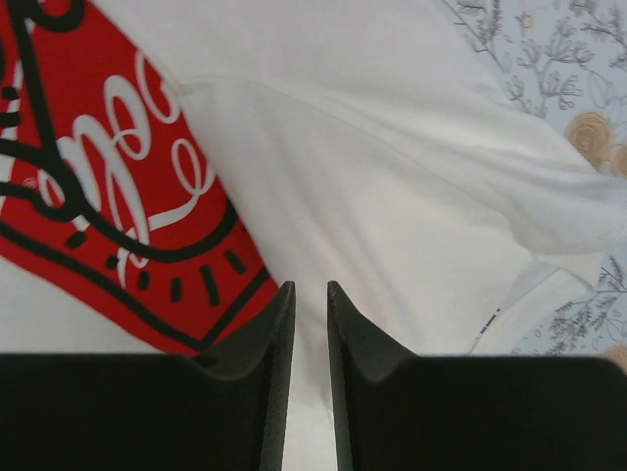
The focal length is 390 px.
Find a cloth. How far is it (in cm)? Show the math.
Position in the image: (377, 164)
Edge pixels: (130, 347), (446, 19)
Size in the image = sqrt((446 - 130)^2 + (347 - 19)^2) = 455 px
Actual size: about 25.5 cm
Depth = focal length * actual size / size in the image = 390 * 25.5 / 455 = 21.9 cm
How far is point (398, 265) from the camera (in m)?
0.242
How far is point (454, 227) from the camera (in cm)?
24.5
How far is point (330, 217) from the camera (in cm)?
22.5
